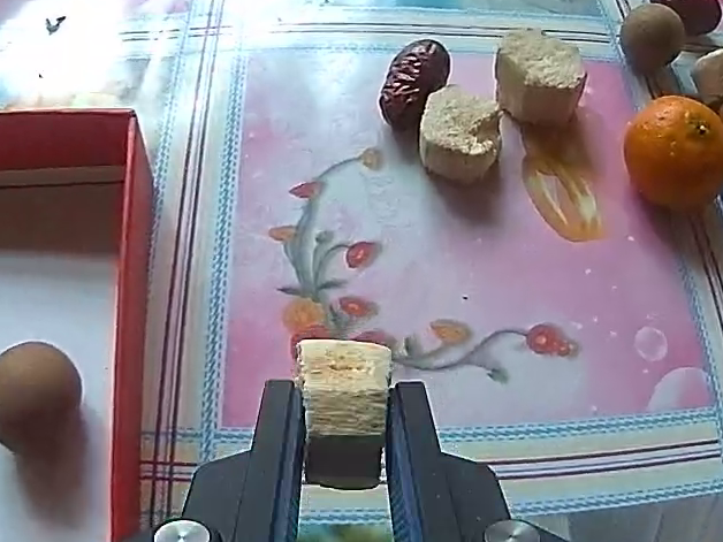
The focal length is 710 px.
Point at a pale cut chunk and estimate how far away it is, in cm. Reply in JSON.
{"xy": [342, 396], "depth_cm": 11.2}
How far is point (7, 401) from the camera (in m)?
0.141
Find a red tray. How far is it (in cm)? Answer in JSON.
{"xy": [129, 292], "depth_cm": 15.7}
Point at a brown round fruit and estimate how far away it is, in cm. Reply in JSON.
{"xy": [31, 391], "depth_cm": 14.2}
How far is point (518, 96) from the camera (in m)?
0.205
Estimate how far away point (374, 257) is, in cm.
18.8
